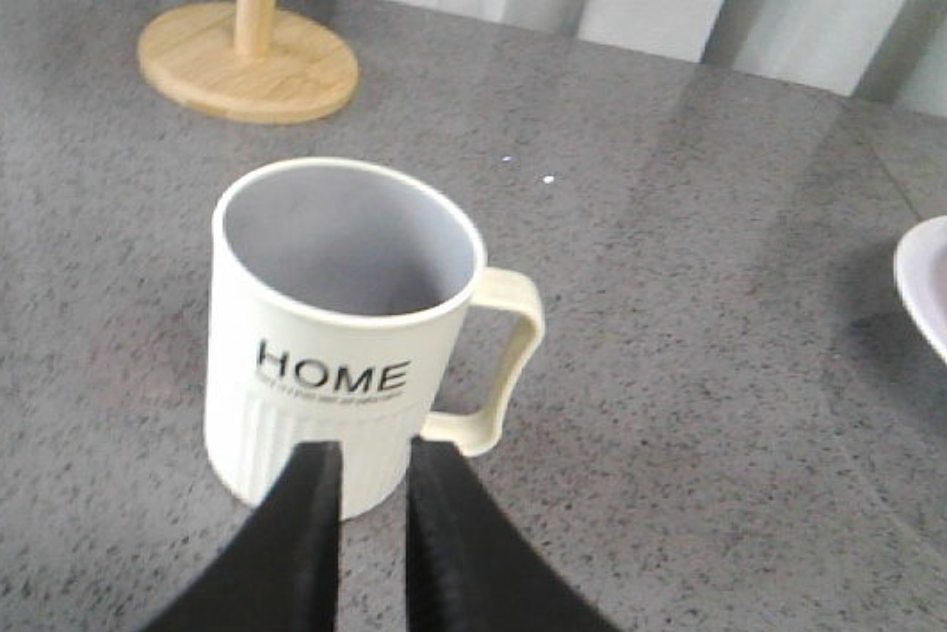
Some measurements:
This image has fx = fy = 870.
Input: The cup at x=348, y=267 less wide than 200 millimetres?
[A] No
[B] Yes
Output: B
